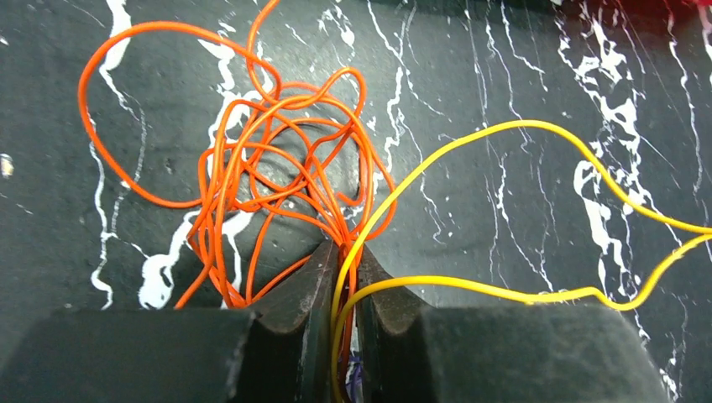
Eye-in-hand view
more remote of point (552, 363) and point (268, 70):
point (268, 70)
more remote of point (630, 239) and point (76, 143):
point (630, 239)
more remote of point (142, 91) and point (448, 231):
point (448, 231)
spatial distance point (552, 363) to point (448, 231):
143 mm
